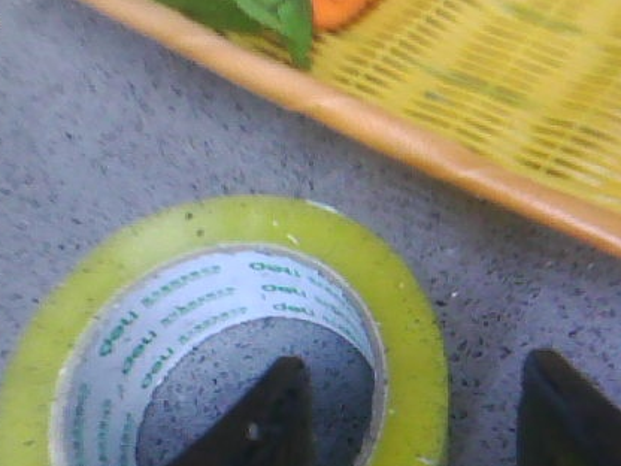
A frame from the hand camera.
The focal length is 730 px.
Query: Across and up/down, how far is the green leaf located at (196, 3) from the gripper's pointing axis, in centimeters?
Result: left by 7 centimeters, up by 6 centimeters
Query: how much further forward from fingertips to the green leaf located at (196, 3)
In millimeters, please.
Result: 161 millimeters
